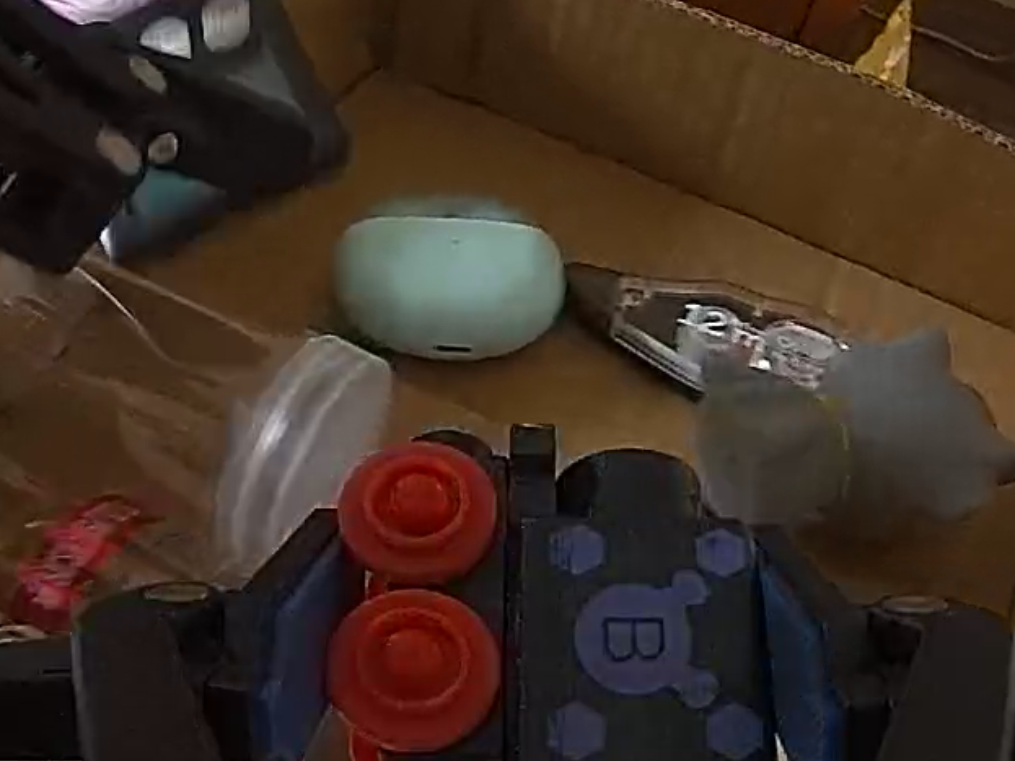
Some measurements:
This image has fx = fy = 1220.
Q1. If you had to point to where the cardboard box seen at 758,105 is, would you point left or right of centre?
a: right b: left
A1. a

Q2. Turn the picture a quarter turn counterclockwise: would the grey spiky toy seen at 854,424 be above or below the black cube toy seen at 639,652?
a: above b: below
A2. a

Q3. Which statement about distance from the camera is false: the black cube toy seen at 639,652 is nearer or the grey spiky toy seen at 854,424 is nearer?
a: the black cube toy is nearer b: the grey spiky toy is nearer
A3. b

